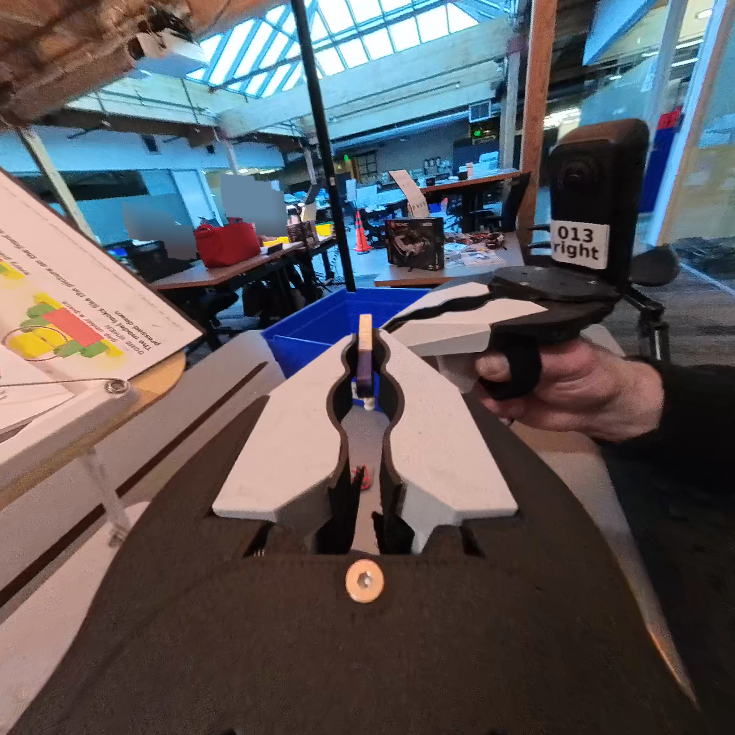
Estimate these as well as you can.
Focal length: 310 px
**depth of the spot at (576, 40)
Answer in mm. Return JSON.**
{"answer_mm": 4923}

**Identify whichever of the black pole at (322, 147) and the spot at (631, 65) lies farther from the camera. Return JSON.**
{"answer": "spot at (631, 65)"}

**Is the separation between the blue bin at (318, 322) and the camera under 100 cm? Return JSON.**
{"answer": true}

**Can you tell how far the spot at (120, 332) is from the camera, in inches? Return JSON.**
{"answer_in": 9.5}

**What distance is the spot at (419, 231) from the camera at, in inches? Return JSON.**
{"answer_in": 65.8}

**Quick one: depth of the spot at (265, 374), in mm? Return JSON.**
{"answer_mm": 561}

